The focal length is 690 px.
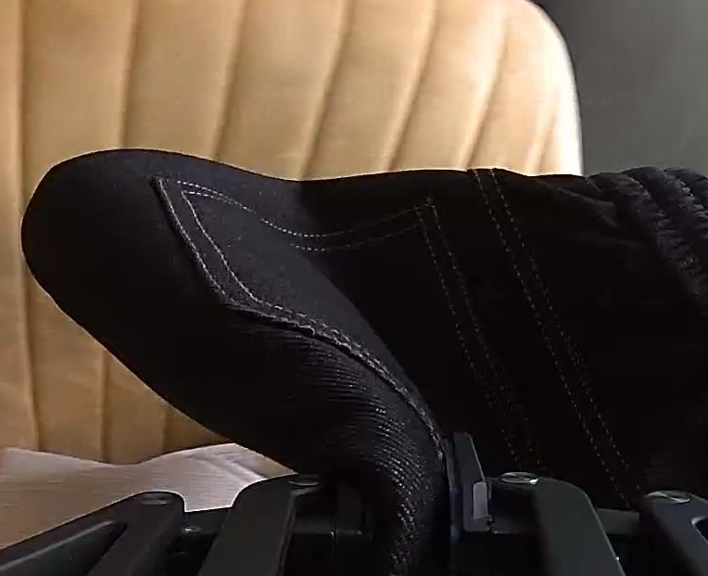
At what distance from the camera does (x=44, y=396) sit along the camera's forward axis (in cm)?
34.9

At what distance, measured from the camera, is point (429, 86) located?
39.6 centimetres

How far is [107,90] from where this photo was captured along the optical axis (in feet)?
1.053

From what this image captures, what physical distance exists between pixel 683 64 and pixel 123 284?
0.900m

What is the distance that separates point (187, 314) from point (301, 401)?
0.026 m

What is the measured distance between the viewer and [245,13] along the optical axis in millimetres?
333

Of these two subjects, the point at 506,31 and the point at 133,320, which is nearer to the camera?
the point at 133,320

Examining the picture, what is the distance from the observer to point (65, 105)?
0.315 m

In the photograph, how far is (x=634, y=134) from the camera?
0.907 m

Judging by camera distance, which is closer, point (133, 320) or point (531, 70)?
point (133, 320)

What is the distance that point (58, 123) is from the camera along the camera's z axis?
0.317m

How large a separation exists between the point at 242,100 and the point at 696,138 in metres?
0.720

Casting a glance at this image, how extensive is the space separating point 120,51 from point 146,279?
0.776 feet

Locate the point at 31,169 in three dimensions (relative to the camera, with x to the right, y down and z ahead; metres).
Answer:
(-0.165, -0.059, 0.320)

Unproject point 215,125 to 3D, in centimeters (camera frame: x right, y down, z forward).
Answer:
(-7.4, -8.5, 35.3)

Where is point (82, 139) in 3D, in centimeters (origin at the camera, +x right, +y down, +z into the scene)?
(-13.9, -7.4, 32.6)

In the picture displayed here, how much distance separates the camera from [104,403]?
0.361 m

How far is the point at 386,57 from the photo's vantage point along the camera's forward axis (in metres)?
0.377

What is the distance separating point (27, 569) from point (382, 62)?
0.349 metres
